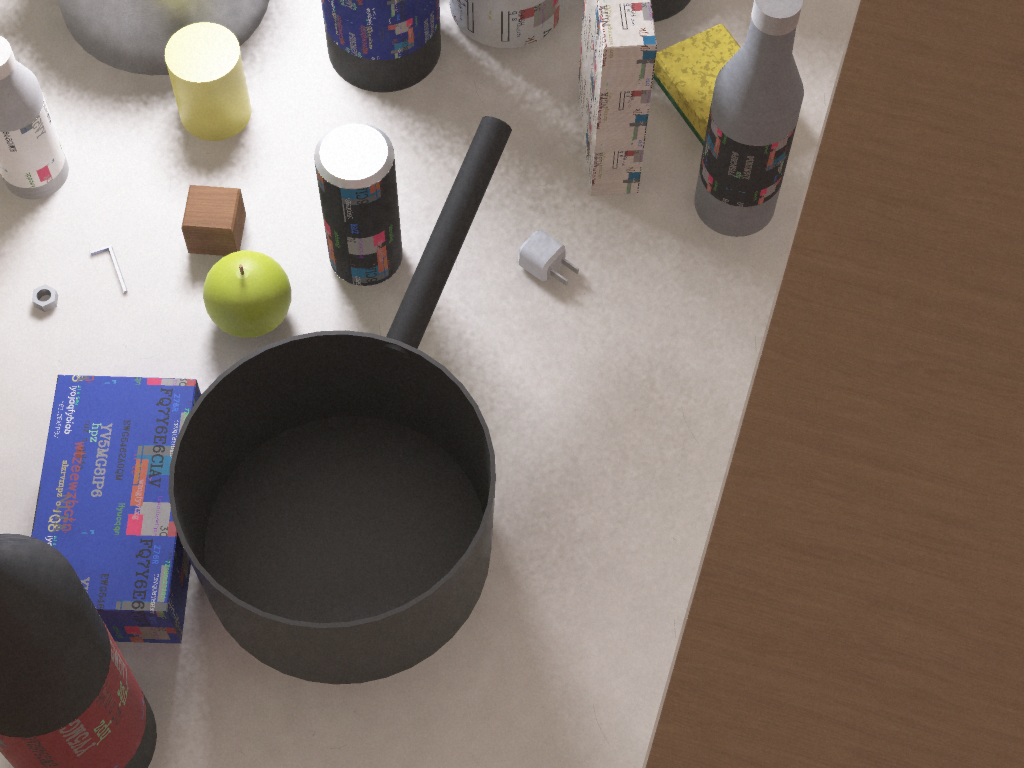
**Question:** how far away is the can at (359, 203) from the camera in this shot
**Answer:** around 1.20 metres

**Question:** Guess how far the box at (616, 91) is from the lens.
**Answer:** around 1.22 metres

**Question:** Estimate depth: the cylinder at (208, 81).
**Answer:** around 1.29 metres

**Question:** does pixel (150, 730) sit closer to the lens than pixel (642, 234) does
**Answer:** yes

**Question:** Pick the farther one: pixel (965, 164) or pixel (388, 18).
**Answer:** pixel (965, 164)

